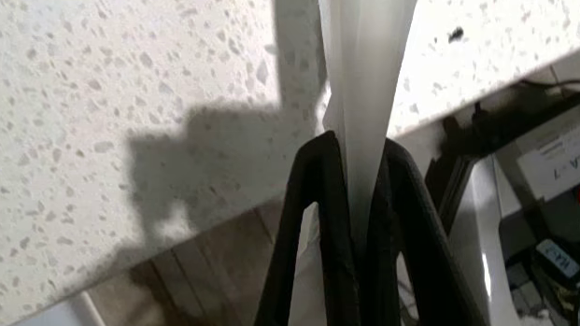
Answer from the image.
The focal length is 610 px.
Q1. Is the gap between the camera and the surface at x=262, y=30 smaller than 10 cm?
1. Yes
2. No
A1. 2

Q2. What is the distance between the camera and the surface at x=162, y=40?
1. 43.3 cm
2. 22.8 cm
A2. 2

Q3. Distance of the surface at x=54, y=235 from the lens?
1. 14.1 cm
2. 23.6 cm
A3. 2

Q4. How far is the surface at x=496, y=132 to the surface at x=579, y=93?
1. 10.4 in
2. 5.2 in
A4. 2

